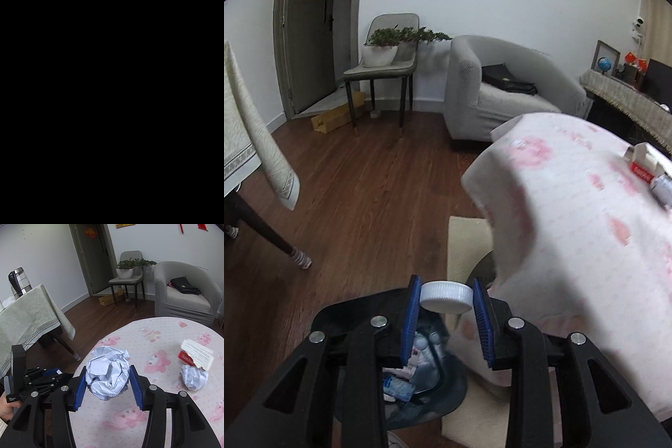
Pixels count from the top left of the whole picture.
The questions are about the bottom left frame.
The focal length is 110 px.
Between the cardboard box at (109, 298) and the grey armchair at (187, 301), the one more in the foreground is the grey armchair.
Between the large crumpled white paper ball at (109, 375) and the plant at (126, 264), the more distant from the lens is the plant.
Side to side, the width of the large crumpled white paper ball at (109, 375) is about 0.043 m.
